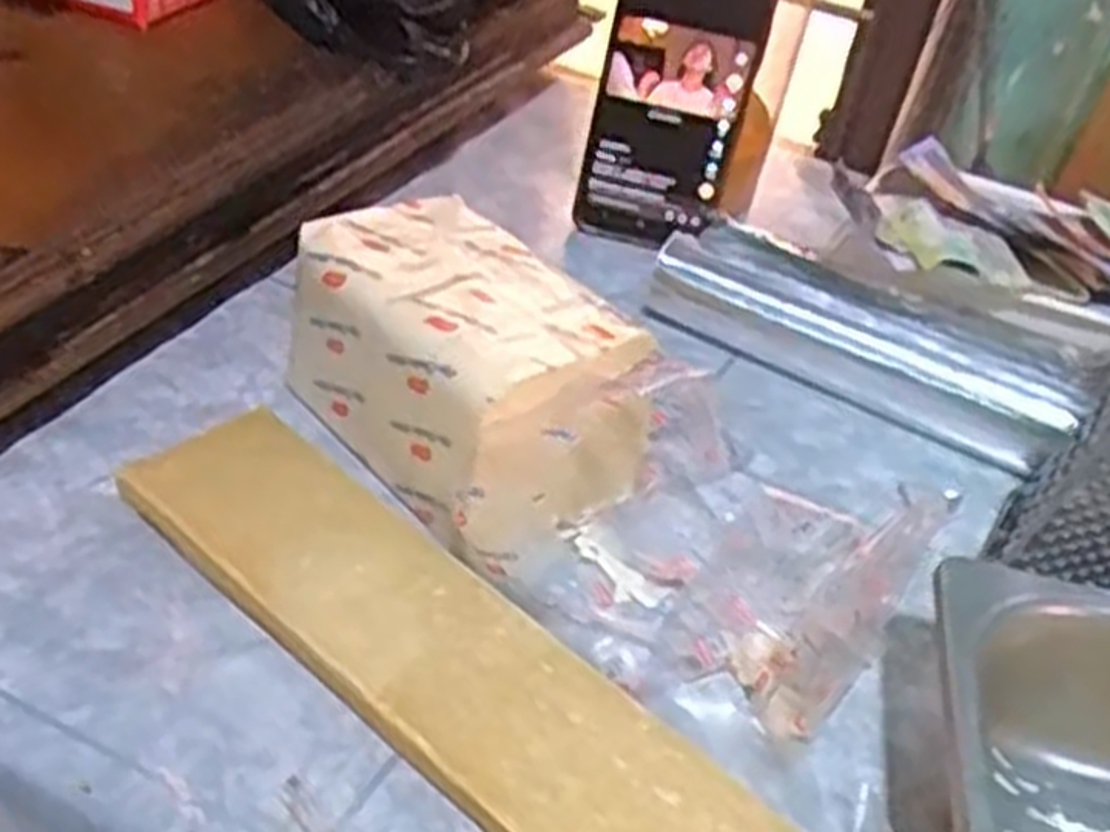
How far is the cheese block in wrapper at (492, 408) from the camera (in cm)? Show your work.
Edge pixels: (297, 244), (630, 492)
True size ≈ 16.7 cm
Size in the image = √((630 - 297)² + (492 - 244)²) = 415 px
Focal length ≈ 1230 px
Distance = focal length · true size / size in the image = 1230 · 16.7 / 415 = 49.5 cm
